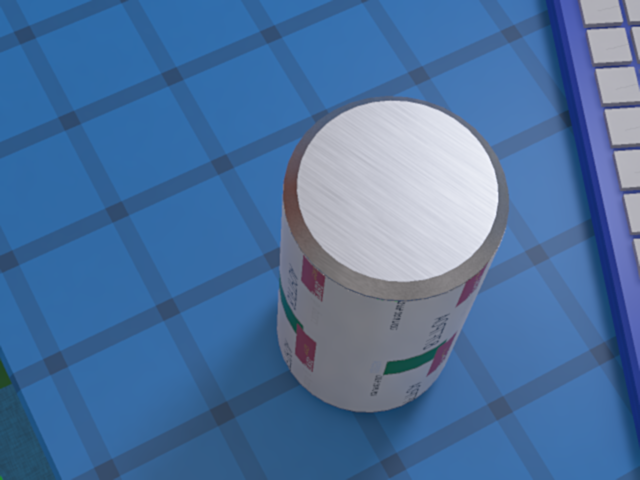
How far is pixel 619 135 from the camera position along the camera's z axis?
47.7 cm

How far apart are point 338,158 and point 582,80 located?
180mm

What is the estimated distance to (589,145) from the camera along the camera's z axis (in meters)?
0.479

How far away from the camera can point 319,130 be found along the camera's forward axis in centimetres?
35.2

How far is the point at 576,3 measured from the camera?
1.659 feet

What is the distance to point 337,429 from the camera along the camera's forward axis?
0.441 m

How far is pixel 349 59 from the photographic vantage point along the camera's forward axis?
19.91 inches

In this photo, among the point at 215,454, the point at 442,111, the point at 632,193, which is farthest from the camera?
the point at 632,193

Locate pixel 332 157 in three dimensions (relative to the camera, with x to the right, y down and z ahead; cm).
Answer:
(0.4, -2.4, 34.8)

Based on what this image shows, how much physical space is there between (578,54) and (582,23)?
16mm

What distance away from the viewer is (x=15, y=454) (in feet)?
4.102

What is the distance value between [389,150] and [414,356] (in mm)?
74

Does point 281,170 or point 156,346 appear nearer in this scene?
point 156,346

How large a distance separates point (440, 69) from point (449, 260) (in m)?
0.186

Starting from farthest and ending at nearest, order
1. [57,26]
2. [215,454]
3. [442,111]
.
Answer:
[57,26] → [215,454] → [442,111]

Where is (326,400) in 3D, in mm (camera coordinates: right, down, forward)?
(2, 58, 437)

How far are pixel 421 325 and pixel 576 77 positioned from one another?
178 millimetres

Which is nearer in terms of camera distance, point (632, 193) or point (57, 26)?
point (632, 193)

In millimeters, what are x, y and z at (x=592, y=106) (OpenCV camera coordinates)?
(110, -54, 486)

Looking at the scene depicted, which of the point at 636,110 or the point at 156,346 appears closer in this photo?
the point at 156,346

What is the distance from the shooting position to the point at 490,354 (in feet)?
1.494

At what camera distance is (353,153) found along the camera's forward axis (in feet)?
1.146

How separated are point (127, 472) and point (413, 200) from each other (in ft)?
0.526
